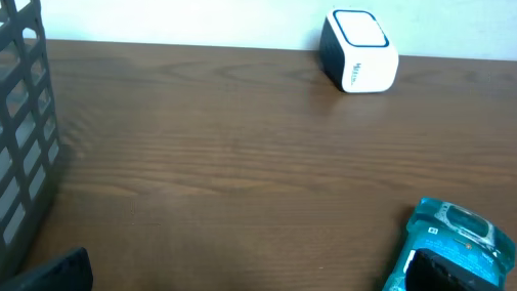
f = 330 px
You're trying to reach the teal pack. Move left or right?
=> For alignment with the teal pack, the direction of travel is right.
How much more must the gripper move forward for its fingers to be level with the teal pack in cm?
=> The forward distance from the fingertips along the gripper's pointing direction to the teal pack is 12.9 centimeters.
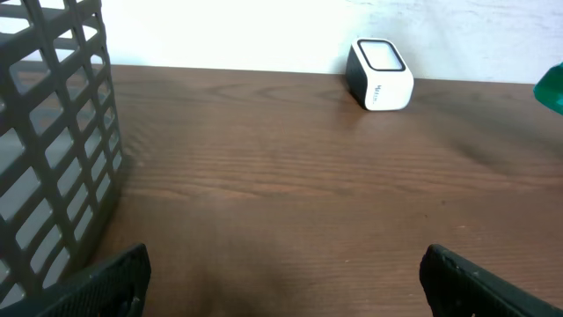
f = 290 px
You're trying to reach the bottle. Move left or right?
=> For alignment with the bottle, the direction of travel is right.
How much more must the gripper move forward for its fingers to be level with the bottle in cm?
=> The forward distance from the fingertips along the gripper's pointing direction to the bottle is 21.1 centimeters.
